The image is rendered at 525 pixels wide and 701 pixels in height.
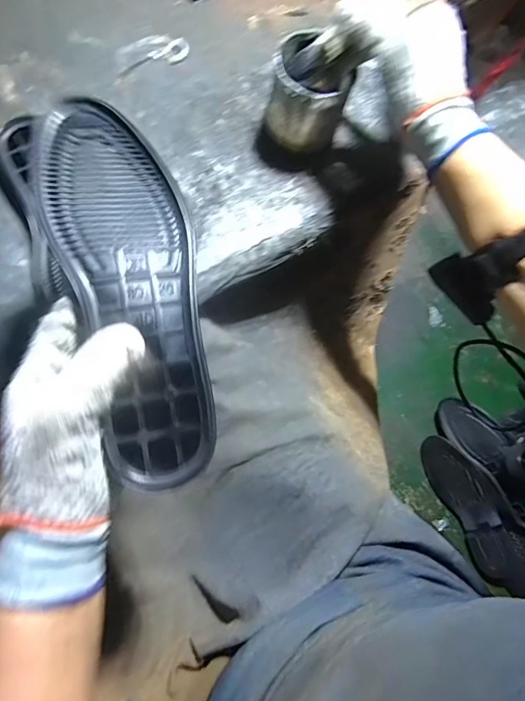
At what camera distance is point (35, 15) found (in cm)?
50.9

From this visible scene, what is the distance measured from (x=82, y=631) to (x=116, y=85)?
0.551 metres

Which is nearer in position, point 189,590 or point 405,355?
point 189,590

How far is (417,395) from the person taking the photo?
1012 mm

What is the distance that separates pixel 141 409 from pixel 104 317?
0.062 m

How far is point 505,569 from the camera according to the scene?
0.896m

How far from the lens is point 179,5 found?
1.779 ft

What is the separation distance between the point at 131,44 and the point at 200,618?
0.675m

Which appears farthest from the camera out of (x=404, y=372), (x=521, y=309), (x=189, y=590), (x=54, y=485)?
(x=404, y=372)

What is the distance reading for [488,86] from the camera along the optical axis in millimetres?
1070

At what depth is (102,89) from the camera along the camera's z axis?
494 millimetres

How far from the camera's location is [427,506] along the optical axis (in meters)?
0.955

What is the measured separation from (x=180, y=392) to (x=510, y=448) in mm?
853

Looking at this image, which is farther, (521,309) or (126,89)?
(126,89)

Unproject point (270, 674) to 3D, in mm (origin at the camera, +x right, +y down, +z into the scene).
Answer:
(6, 258, 346)

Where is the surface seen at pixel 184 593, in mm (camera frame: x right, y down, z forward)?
(-84, 259, 457)

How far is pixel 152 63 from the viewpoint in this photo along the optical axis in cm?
51.2

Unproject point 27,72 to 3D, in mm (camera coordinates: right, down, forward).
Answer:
(-281, -333, 485)

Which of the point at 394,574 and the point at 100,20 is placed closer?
the point at 394,574

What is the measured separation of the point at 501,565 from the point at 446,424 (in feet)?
0.964

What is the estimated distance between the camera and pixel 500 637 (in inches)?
8.94

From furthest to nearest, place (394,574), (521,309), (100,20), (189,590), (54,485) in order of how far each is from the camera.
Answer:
(100,20), (189,590), (394,574), (521,309), (54,485)

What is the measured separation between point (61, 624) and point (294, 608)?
219mm
